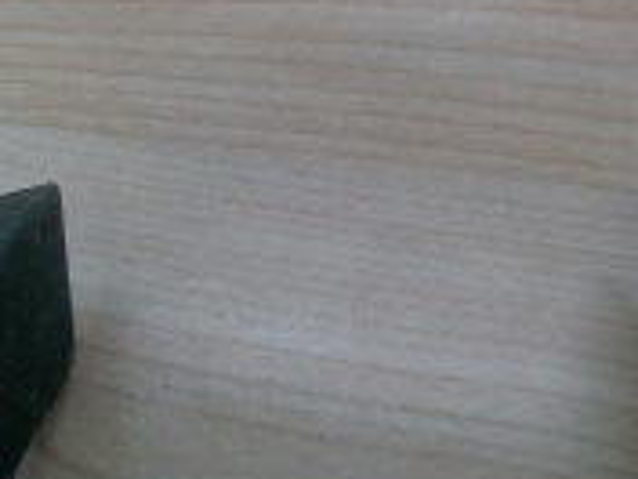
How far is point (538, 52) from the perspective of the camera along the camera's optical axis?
0.408 ft

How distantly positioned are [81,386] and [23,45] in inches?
2.26

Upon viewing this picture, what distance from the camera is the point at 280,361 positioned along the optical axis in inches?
4.04

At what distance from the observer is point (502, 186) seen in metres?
0.114

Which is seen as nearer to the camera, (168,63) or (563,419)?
(563,419)

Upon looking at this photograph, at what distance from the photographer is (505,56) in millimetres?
124

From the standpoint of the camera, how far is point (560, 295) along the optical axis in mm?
107

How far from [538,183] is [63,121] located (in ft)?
0.233

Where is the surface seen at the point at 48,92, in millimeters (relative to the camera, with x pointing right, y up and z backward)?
(-42, 23, -120)

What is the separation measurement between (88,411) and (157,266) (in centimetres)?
2.1

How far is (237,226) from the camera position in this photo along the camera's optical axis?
0.111 meters

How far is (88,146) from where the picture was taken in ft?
0.380

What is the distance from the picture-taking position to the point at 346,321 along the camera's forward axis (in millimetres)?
105

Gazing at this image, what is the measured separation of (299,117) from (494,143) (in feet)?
0.097

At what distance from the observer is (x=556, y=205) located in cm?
11.3

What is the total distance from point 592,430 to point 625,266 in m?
0.023

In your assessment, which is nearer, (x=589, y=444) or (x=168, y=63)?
(x=589, y=444)

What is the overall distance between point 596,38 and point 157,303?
80mm

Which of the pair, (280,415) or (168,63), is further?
(168,63)

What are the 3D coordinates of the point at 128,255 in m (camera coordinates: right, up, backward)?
(-0.026, -0.002, -0.109)

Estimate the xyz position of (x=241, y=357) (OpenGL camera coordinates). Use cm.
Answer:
(-1.0, -1.5, -10.3)
